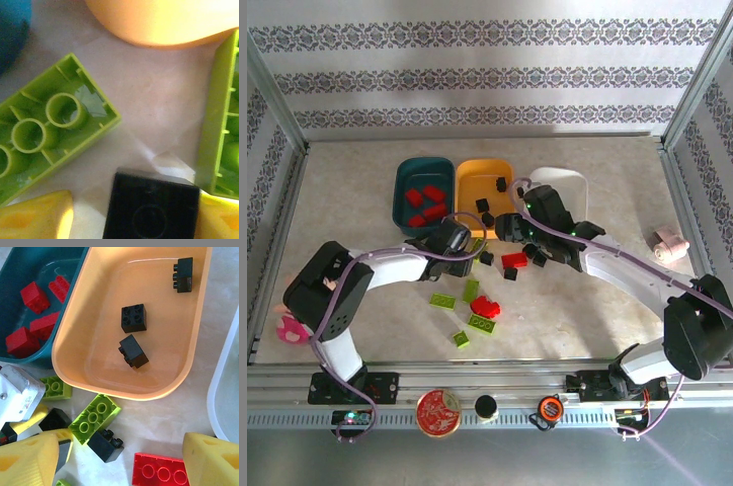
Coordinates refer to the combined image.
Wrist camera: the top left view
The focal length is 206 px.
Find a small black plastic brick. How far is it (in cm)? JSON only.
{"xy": [151, 216], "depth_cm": 7.1}
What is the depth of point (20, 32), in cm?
8.5
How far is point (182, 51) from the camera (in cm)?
10.0
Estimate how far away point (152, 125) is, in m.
0.10
